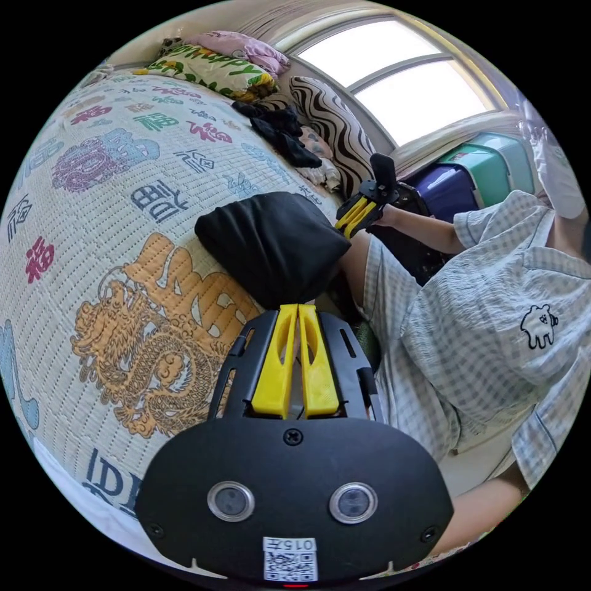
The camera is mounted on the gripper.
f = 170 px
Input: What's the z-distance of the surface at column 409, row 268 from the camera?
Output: That's 38.9 inches.
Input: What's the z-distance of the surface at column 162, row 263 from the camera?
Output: That's 6.1 inches.
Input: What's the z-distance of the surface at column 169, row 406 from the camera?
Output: That's 4.5 inches.
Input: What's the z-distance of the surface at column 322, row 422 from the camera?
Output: That's 2.0 inches.
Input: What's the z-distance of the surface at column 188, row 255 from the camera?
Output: That's 7.1 inches.
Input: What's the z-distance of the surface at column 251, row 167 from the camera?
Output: That's 13.2 inches.
